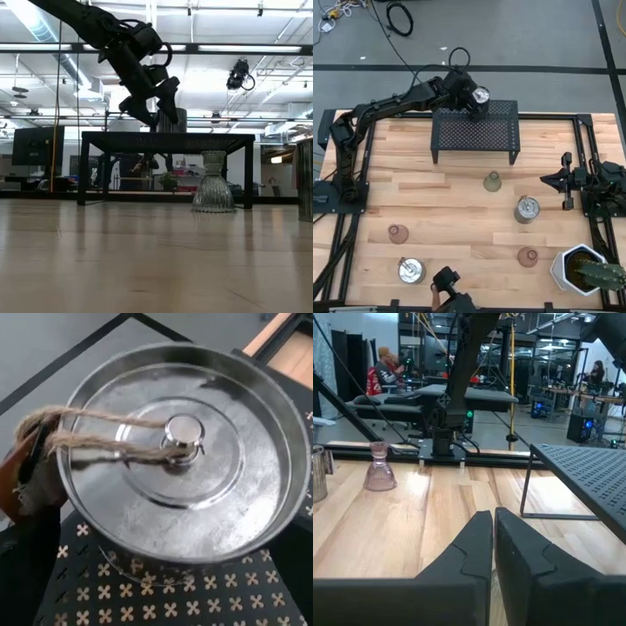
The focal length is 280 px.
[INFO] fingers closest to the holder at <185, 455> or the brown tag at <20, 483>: the holder
